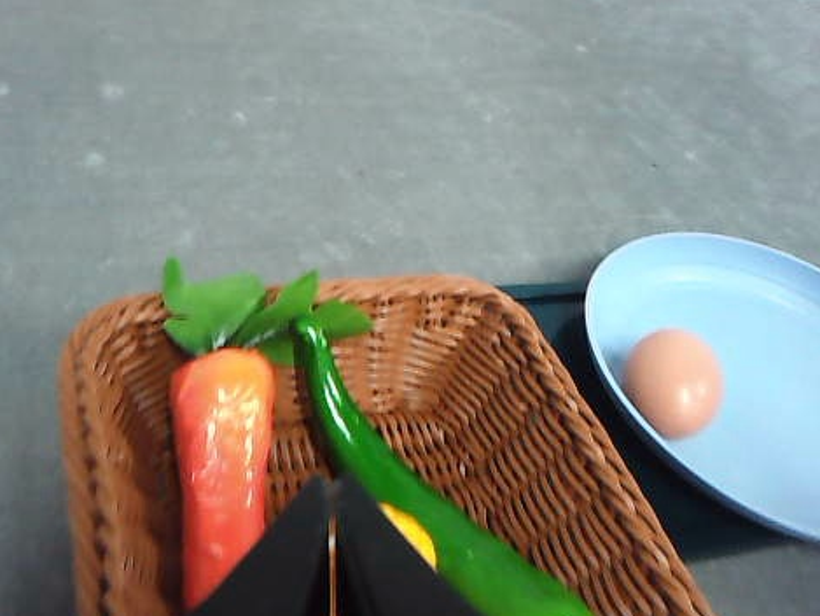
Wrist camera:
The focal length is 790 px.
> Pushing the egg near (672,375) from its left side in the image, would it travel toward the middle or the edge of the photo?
the edge
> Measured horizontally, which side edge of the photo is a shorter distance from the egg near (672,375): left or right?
right
